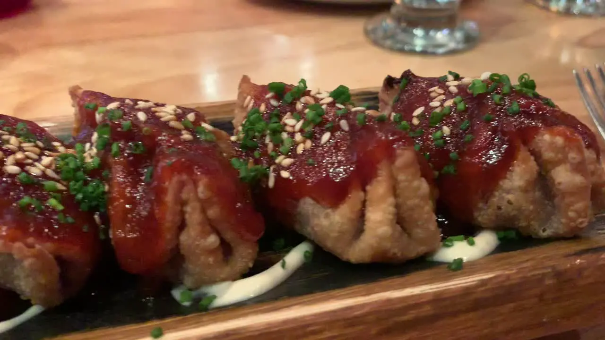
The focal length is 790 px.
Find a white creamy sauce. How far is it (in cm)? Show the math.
Location: (252, 282)
Edges: (184, 305), (312, 250)
Apparent size = sqrt((312 - 184)^2 + (305 - 250)^2) = 139 px
True size: about 4.1 cm
Depth = focal length * true size / apparent size = 790 * 4.1 / 139 = 23.3 cm
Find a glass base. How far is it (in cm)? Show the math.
Location: (420, 36)
Edges: (363, 30), (477, 40)
Apparent size = sqrt((477 - 363)^2 + (40 - 30)^2) = 114 px
True size: about 6.5 cm
Depth = focal length * true size / apparent size = 790 * 6.5 / 114 = 45.0 cm
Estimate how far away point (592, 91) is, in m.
0.34
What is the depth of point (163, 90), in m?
0.38
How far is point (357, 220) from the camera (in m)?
0.23
